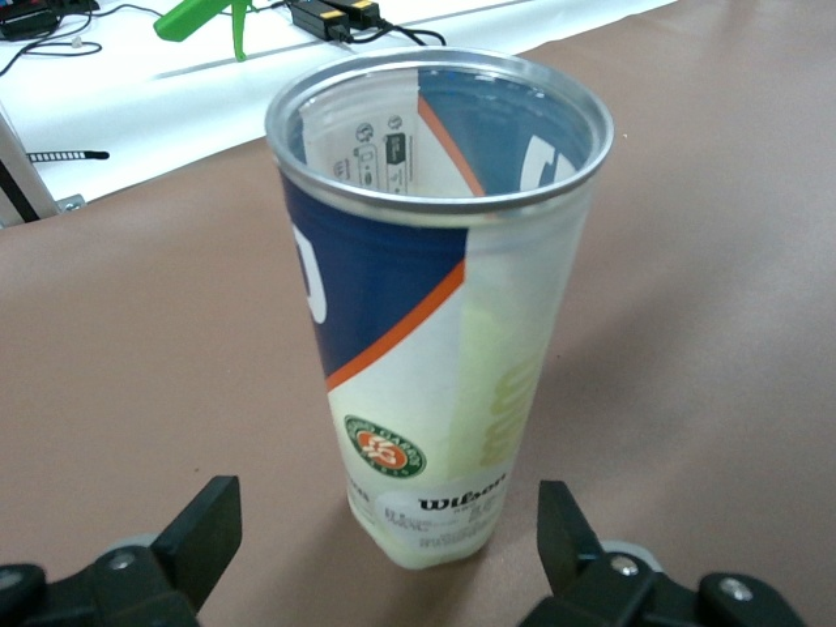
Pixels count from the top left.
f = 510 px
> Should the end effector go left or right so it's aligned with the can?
right
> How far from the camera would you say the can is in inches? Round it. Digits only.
6
